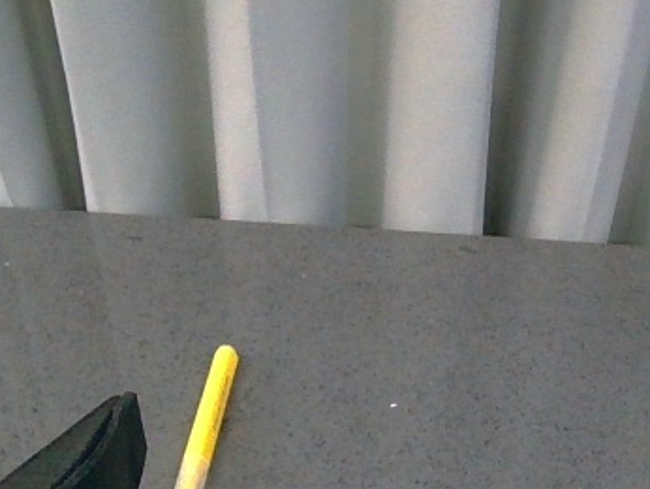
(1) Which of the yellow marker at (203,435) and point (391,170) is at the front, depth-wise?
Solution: The yellow marker at (203,435)
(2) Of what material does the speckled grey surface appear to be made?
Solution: It appears to be made of stone or a stone-like material.
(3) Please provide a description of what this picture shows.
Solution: A yellow, rounded-tipped stick-like object lies on a speckled grey surface in front of a pale, pleated curtain, with a dark gripper part visible at the lower left.
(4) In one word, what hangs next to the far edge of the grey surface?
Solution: Curtain
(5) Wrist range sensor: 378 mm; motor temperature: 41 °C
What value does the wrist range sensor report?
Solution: 378 mm
